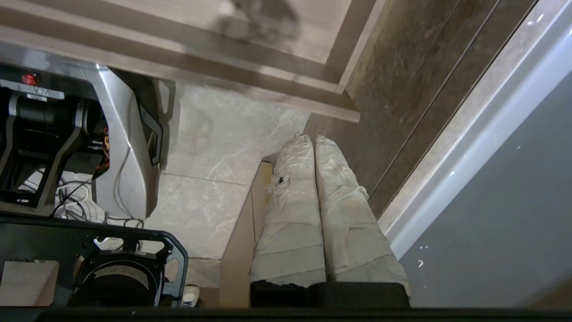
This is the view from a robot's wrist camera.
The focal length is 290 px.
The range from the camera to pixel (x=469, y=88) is 12 in.
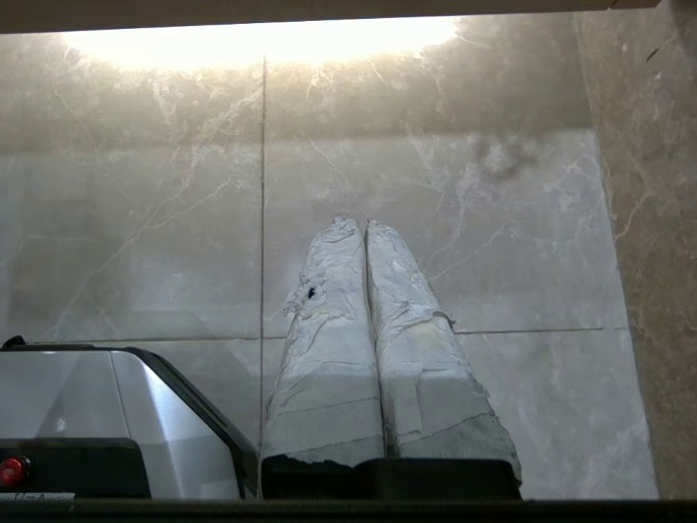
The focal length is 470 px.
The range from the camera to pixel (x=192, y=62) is 34 in.
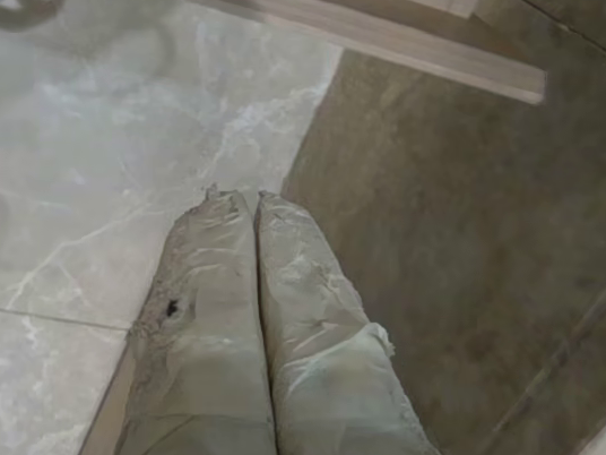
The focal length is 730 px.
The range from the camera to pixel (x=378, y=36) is 12 in.
